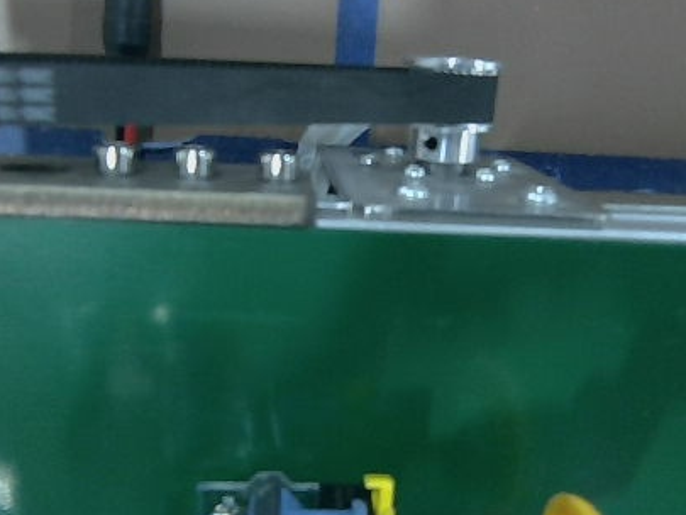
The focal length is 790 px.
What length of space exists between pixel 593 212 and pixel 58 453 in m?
0.11

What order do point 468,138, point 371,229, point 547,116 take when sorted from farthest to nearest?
point 547,116 > point 468,138 > point 371,229

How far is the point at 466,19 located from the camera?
0.655ft

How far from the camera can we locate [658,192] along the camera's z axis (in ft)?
0.72

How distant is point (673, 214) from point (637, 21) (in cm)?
7.9

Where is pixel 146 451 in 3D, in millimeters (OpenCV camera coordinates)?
(-37, 37, 146)

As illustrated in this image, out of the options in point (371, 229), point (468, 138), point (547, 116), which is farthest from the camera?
point (547, 116)

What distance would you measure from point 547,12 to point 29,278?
14.2cm

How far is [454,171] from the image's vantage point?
16.7 cm

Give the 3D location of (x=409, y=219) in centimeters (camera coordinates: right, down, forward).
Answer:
(1.2, -0.7, 14.0)

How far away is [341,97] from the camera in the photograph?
0.15m

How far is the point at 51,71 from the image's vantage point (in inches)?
5.16

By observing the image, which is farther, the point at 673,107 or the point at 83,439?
the point at 673,107

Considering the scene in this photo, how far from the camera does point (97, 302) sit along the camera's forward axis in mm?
137

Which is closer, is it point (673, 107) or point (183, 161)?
point (183, 161)

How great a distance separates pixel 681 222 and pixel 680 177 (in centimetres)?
7.9

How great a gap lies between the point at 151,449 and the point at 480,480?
6.4 centimetres

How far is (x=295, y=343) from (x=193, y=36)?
9.0 centimetres

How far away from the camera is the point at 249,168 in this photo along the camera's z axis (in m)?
0.15

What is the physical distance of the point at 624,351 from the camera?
5.89 inches

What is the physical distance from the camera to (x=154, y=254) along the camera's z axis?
0.442ft

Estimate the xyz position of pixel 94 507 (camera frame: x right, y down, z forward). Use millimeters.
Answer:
(-48, 48, 149)

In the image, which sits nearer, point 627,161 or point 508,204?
point 508,204
